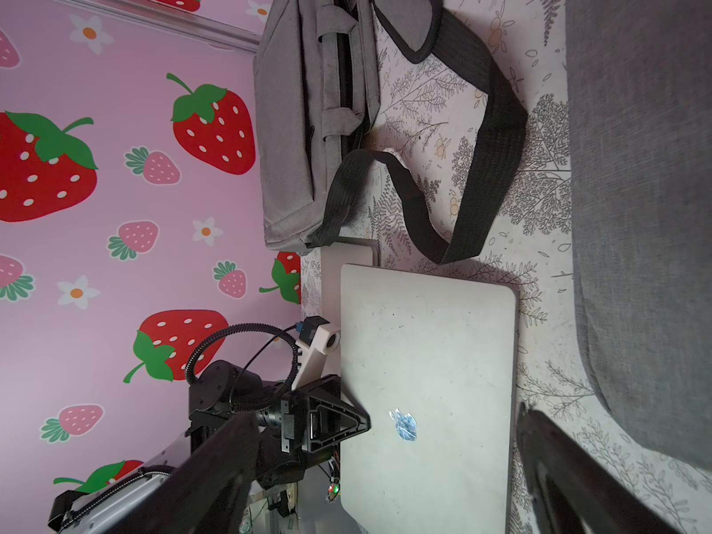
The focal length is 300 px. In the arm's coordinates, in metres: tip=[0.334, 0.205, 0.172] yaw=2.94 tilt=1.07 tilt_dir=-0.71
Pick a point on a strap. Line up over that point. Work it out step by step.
Strap: at (460, 49)
Where the gripper would land: (596, 358)
Gap right in the image ≈ -0.115 m
Gap up in the image ≈ 0.223 m
Image right, in the arm's axes = (cos(yaw), sin(yaw)) = (cos(2.94), sin(2.94)) = (-0.980, 0.200)
Image up, in the arm's axes = (-sin(yaw), cos(yaw)) = (-0.200, -0.980)
Move = gap right * image right + gap up * image up = -0.115 * (-0.980, 0.200) + 0.223 * (-0.200, -0.980) = (0.068, -0.242) m
Goal = tip + move = (0.334, 0.205) + (0.068, -0.242) = (0.402, -0.037) m
Length of the move = sqrt(0.068^2 + (-0.242)^2) = 0.251 m
Lined up to begin with (within 0.02 m)? 0.251 >= 0.02, so no
